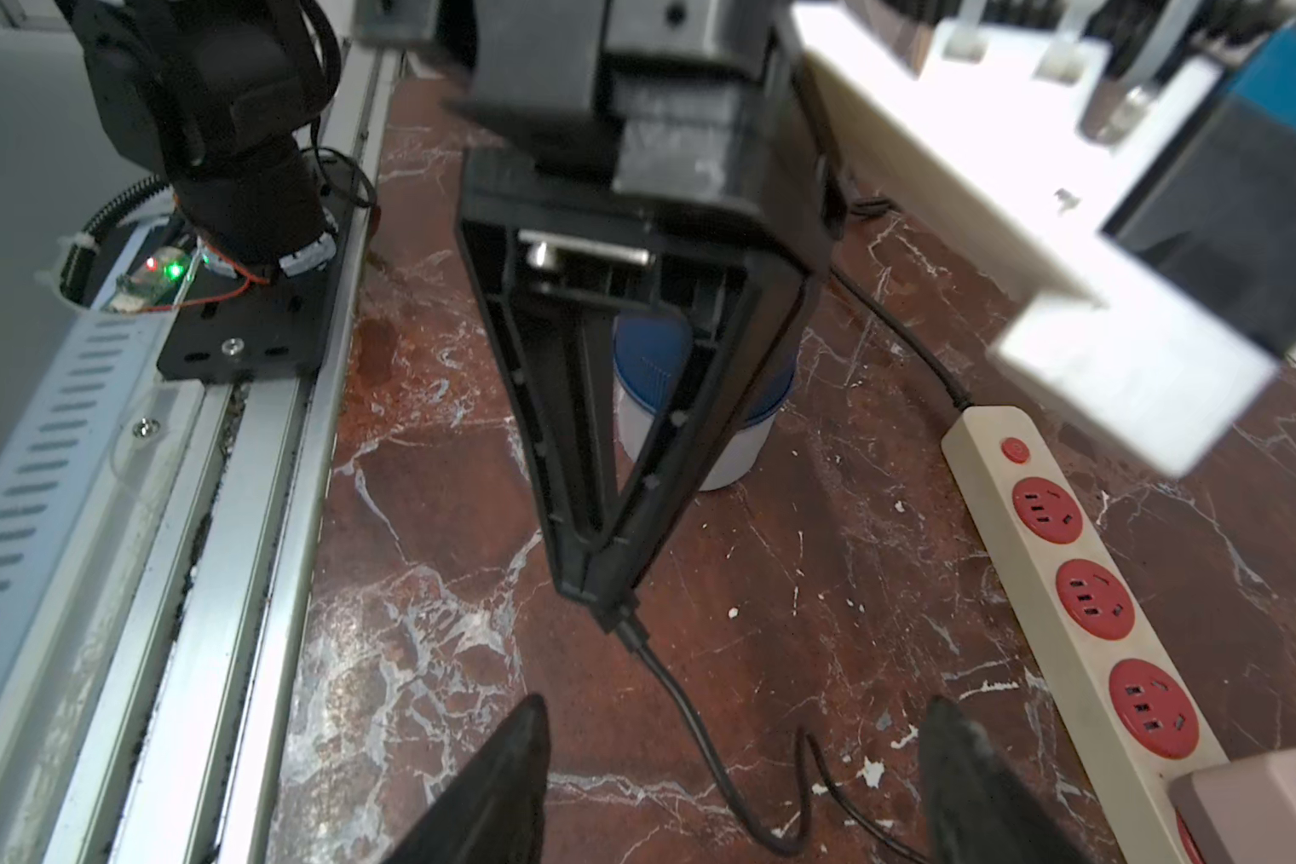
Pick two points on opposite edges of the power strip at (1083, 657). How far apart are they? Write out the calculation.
True size ≈ 5.3 cm
Edge pixels: (1044, 675), (1150, 627)
Apparent size = √((1150 − 1044)² + (675 − 627)²) = 116 px
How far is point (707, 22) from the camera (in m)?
0.07
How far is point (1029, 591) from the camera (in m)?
0.28
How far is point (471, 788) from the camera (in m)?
0.07
